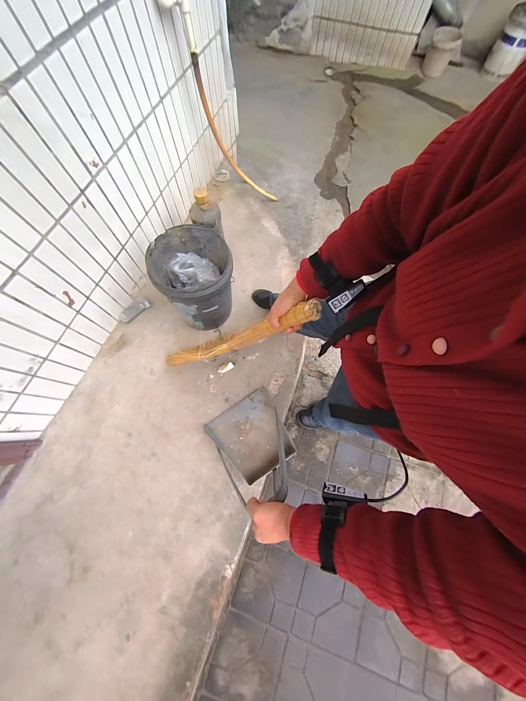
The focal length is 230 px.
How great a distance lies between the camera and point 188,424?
3.334ft

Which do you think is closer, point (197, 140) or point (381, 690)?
point (381, 690)

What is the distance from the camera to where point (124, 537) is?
0.88 metres

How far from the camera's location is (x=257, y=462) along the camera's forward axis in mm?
981

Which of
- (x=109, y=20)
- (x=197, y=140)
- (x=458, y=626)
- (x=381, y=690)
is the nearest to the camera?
(x=458, y=626)

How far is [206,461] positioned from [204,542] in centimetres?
28.5

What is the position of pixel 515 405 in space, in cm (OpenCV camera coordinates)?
(16.6, 3.7, 15.4)

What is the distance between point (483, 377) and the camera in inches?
6.93

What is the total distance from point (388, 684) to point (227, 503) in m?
0.88

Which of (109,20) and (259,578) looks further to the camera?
(259,578)

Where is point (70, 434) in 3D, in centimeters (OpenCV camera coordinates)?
(-80.7, 35.2, 97.8)

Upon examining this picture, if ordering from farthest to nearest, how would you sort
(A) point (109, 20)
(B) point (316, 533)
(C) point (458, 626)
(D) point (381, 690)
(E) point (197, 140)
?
(E) point (197, 140) > (D) point (381, 690) > (A) point (109, 20) > (B) point (316, 533) > (C) point (458, 626)

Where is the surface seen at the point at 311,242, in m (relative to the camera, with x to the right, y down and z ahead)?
(0.332, -0.745, 1.615)

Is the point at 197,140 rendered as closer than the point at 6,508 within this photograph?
No

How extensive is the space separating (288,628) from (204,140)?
2.37 metres

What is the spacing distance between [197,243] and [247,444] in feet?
2.93

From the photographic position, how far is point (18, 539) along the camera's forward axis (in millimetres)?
868

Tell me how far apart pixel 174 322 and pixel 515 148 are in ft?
3.97

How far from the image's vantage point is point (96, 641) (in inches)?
31.12

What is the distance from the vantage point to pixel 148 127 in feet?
3.16

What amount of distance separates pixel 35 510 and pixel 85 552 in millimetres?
256

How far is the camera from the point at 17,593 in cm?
85.0

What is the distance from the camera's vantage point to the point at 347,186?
183.3 centimetres
